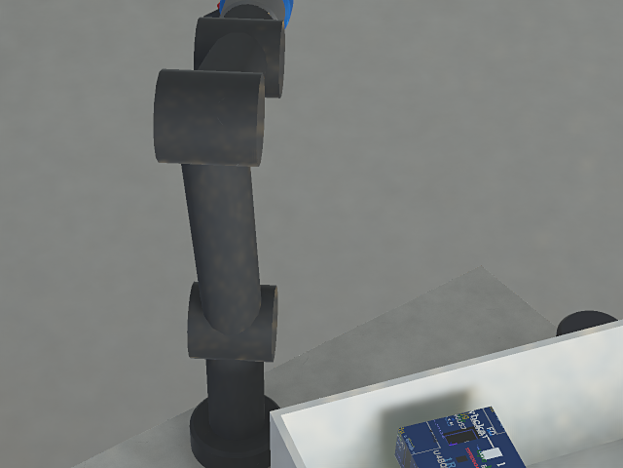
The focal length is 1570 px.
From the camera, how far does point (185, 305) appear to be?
3.139 meters

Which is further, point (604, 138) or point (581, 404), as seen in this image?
point (604, 138)

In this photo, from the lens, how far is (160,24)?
155.55 inches

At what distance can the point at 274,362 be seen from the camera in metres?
3.016

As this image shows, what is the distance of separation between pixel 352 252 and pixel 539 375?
1.753 m

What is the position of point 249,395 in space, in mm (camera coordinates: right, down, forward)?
(-61, 159, 1554)

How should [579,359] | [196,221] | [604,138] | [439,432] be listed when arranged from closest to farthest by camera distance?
[196,221] < [439,432] < [579,359] < [604,138]

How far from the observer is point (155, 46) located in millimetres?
3874

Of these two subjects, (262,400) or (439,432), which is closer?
(439,432)

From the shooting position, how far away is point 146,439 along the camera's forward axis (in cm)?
163.6

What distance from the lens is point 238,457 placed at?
157.5 centimetres

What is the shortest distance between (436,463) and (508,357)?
5.72 inches

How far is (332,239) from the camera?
3302mm

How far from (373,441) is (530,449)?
189 mm

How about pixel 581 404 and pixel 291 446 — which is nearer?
pixel 291 446

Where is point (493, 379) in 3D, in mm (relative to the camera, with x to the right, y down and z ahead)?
(174, 139, 1504)

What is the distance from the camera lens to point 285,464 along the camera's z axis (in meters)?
1.418

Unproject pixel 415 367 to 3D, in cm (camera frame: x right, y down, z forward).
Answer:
(11.3, 14.5, 172.1)

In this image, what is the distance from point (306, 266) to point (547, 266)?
497mm

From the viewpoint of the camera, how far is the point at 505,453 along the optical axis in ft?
4.648

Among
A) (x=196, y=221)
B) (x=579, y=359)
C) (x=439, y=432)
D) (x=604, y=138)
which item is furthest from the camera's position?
(x=604, y=138)

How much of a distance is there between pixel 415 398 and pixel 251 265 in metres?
0.209

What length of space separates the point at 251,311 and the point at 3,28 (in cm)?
263.2
